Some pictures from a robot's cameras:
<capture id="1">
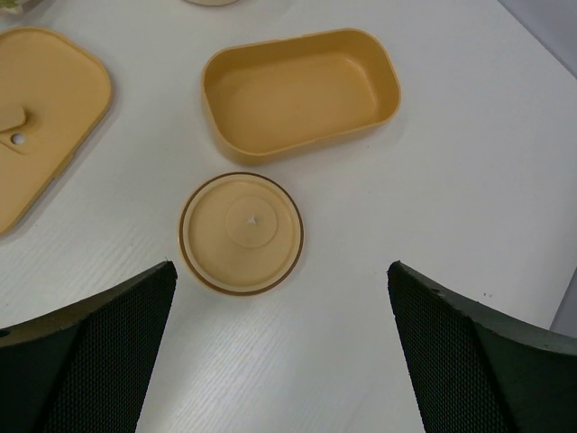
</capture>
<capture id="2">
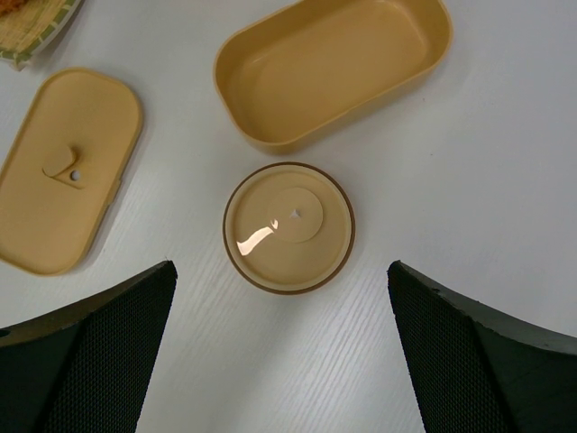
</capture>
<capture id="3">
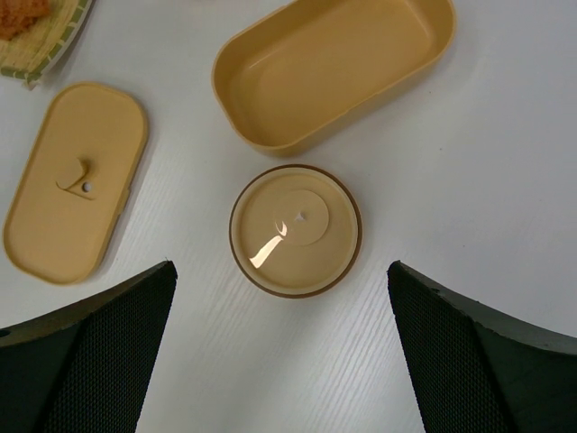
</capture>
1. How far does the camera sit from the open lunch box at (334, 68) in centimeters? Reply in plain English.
About 30.8 cm from the camera.
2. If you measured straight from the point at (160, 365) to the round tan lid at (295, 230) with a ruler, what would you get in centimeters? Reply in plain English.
Estimated: 17.1 cm.
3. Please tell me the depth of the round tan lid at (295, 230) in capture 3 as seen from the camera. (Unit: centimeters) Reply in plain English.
Close to 29.3 cm.
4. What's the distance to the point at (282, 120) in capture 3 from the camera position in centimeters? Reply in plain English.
Roughly 31.0 cm.
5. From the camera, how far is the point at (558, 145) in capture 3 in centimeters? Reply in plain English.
The camera is 28.4 cm from the point at (558, 145) in capture 3.
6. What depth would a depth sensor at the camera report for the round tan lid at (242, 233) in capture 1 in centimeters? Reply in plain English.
That's 31.5 cm.
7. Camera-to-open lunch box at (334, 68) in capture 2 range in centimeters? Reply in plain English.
Its depth is about 31.4 cm.
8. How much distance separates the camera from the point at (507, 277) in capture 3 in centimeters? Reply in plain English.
28.2 cm.
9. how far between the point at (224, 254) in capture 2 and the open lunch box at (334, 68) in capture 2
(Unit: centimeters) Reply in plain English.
About 19.2 cm, straight-line.
